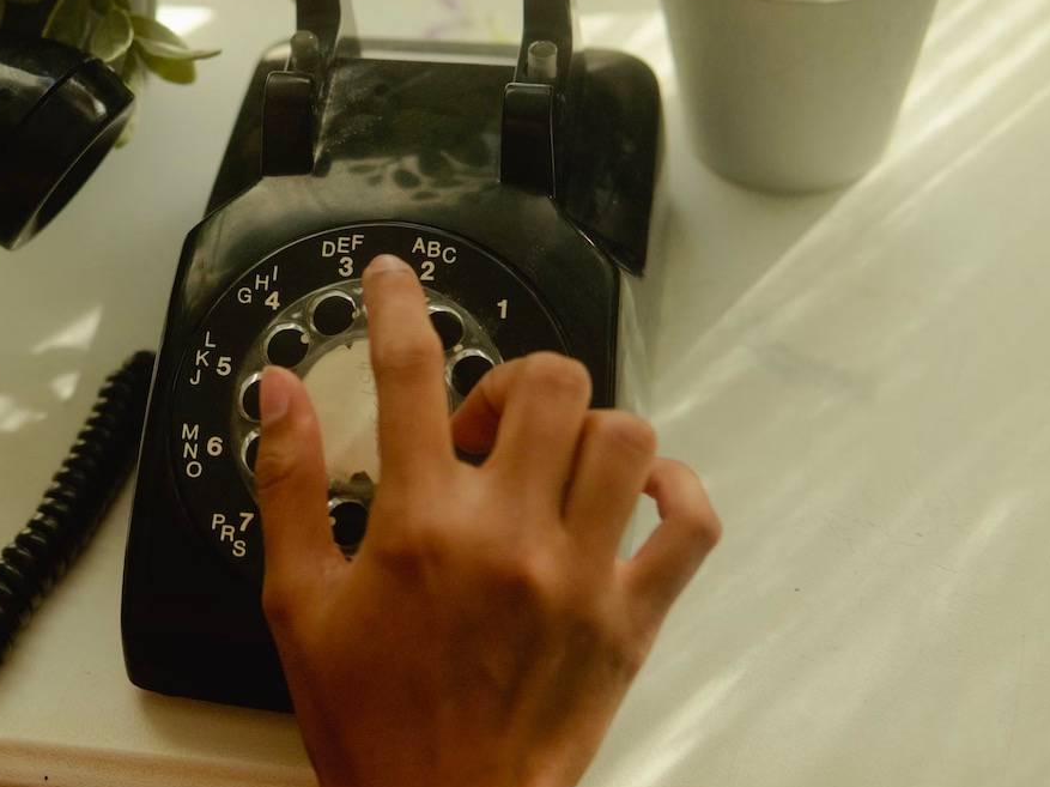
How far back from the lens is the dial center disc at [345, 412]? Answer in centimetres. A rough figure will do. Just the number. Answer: 69
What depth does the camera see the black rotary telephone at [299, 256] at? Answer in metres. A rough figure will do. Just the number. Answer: 0.72
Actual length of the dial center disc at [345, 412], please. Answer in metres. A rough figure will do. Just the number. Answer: 0.04
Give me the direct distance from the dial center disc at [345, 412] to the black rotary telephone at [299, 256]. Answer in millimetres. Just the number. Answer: 60
